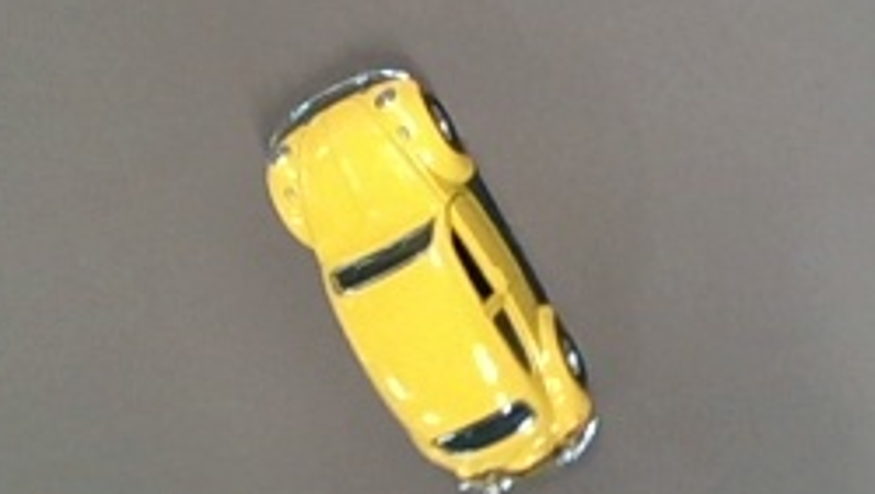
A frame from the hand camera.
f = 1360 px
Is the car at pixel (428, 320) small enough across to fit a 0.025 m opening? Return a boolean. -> false
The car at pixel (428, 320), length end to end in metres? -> about 0.109 m
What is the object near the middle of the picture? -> It is a yellow toy car.
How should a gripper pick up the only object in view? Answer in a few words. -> Grip gently across its narrow width.
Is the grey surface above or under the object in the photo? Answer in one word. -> Under
